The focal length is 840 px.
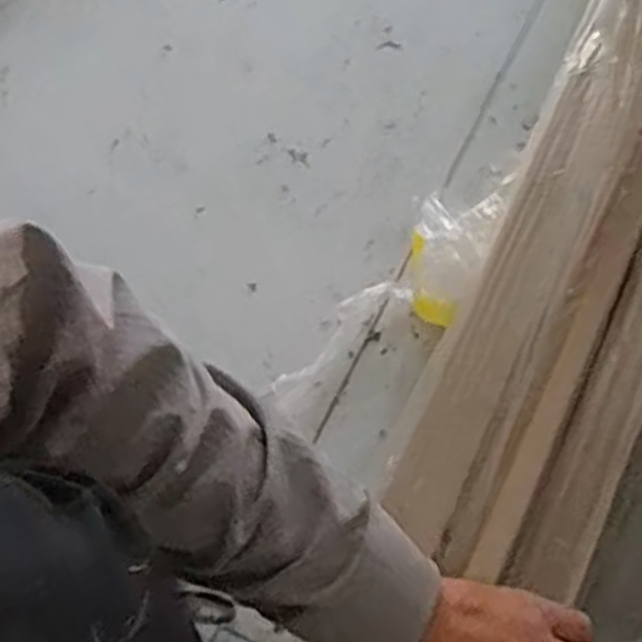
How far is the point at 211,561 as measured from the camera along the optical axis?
40.3cm

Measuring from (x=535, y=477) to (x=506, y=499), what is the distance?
0.93 inches

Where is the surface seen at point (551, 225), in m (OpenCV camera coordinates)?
(0.154, -0.064, 0.550)

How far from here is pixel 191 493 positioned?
15.31 inches

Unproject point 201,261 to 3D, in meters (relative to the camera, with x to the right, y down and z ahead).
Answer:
(-0.094, -0.048, 0.685)

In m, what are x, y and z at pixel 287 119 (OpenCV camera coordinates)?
(-0.028, -0.174, 0.727)

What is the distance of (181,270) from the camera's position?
684 mm

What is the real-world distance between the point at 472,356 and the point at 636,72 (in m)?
0.243

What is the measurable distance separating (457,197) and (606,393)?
213mm

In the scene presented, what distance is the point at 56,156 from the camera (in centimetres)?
73.4

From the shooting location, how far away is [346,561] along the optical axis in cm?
41.1

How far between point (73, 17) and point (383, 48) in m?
0.296

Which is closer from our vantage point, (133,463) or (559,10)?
(133,463)

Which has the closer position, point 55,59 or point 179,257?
point 179,257

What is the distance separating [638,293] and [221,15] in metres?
0.467

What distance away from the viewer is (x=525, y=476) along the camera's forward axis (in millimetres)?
516

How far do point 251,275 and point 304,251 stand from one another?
46 millimetres

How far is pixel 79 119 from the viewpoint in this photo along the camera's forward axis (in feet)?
2.458

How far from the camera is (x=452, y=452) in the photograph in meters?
0.512

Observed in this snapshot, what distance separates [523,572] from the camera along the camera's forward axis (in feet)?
1.645

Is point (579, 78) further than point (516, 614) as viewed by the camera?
Yes

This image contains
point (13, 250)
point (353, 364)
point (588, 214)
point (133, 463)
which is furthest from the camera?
point (353, 364)

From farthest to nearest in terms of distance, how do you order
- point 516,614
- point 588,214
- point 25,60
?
1. point 25,60
2. point 588,214
3. point 516,614
